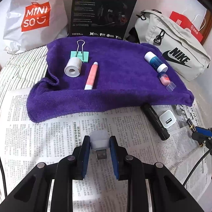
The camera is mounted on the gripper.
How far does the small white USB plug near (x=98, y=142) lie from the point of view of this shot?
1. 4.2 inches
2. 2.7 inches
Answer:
1.
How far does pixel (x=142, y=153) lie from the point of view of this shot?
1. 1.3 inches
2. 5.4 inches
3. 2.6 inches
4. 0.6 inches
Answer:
2.
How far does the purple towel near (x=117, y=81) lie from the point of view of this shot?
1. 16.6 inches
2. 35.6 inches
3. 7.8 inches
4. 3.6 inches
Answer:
3.
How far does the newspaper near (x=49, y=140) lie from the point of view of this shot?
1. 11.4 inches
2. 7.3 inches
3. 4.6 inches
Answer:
3.
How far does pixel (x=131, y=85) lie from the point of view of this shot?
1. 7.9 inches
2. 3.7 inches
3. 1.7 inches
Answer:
1.
